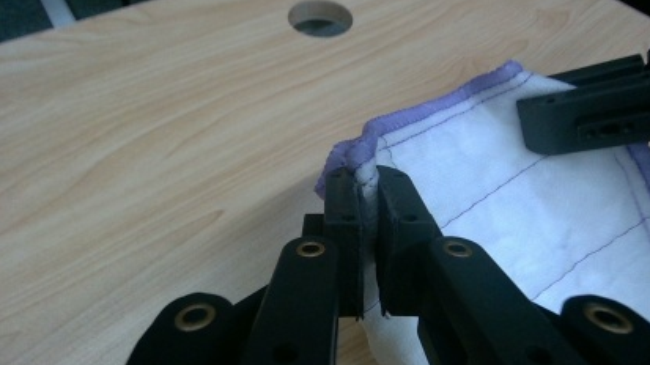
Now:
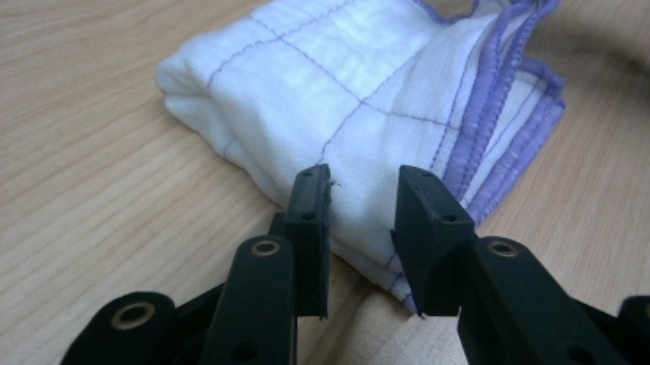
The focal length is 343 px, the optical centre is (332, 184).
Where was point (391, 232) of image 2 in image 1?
moved
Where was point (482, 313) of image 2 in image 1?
on the gripper
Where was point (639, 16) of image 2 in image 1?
out of view
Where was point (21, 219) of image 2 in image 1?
out of view
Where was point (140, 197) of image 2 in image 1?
out of view
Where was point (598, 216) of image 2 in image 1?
out of view
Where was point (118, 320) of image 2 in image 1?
on the gripper
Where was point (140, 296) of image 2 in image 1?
on the gripper
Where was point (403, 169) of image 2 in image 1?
on the gripper
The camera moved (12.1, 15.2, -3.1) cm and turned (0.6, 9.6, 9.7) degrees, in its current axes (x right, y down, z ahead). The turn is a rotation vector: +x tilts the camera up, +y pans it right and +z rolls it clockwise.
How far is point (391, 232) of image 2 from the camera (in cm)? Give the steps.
Match in image 1: it moved, so can't triangulate
Depth by eye: about 9.6 cm
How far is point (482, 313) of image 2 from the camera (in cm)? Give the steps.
Match in image 1: it moves with the camera, so can't triangulate
Depth by eye: about 6.4 cm
